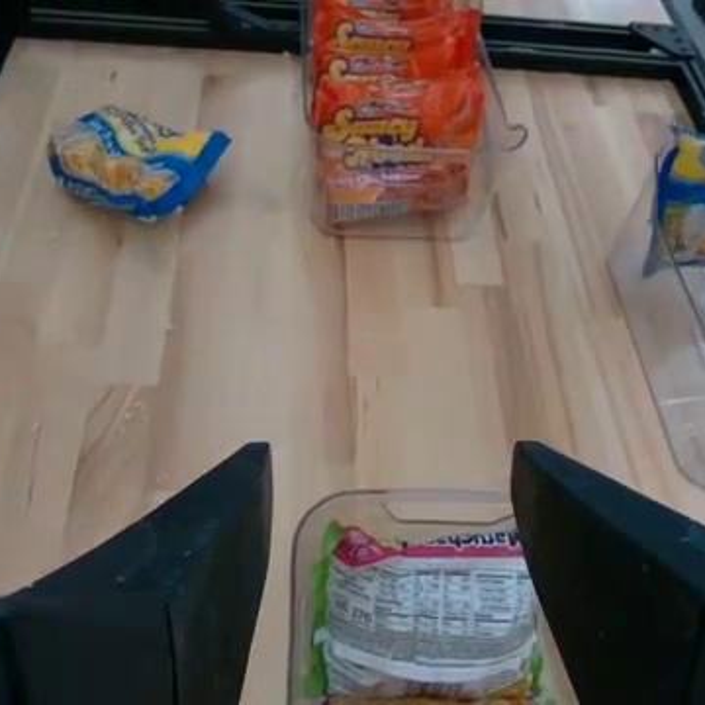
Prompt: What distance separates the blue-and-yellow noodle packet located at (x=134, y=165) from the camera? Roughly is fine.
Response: The depth is 52 cm.

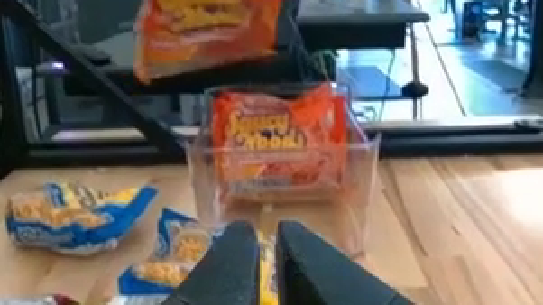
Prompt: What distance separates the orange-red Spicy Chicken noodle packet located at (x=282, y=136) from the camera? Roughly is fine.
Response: The depth is 52 cm.

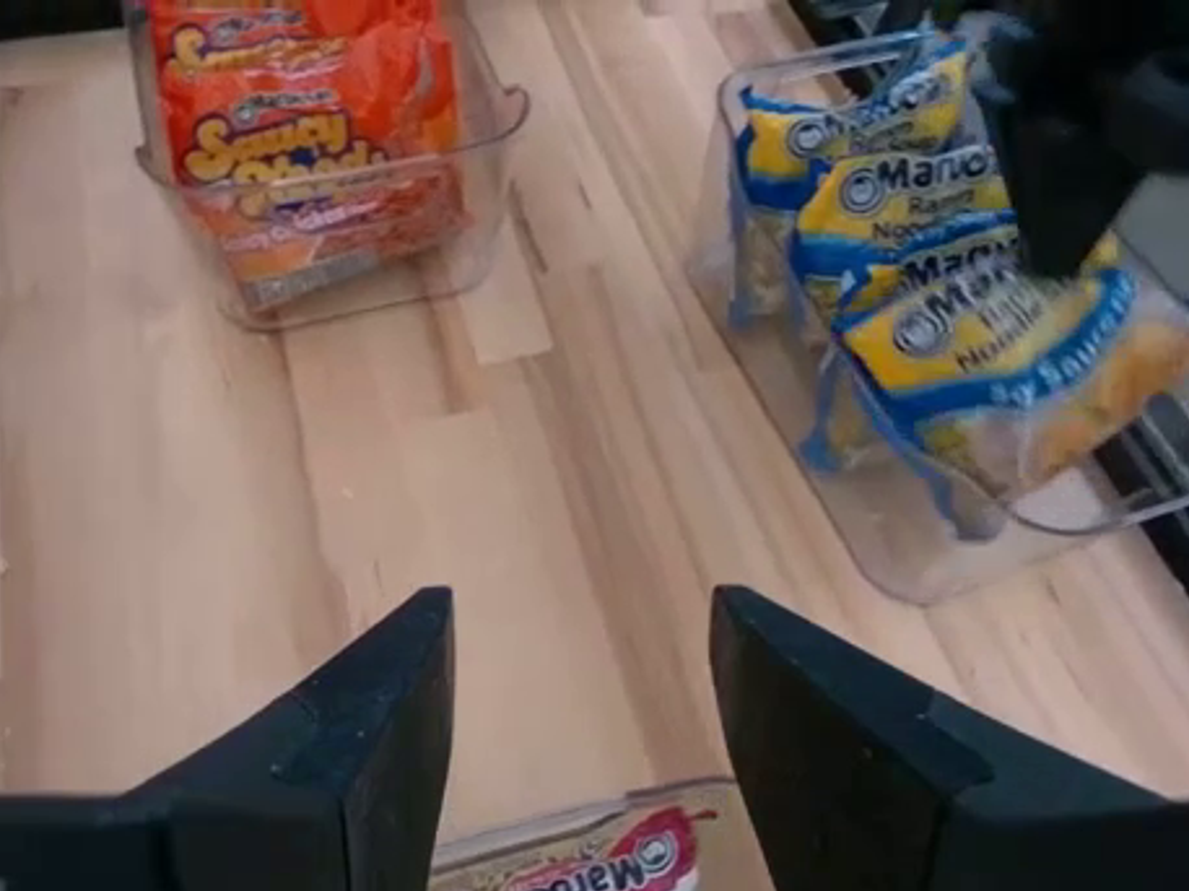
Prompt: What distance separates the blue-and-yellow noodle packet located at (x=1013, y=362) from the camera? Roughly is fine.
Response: The depth is 34 cm.

